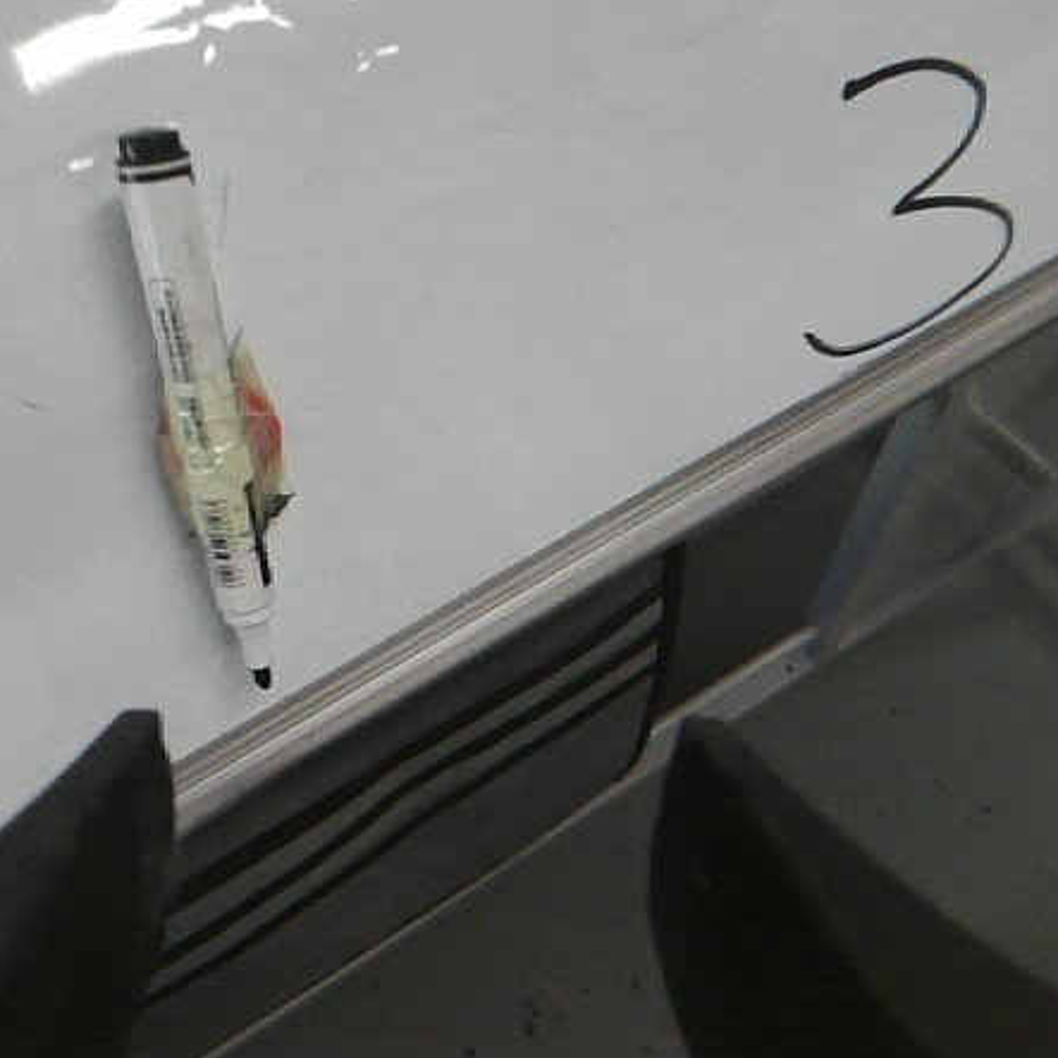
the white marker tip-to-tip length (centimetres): 14
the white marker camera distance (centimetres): 24
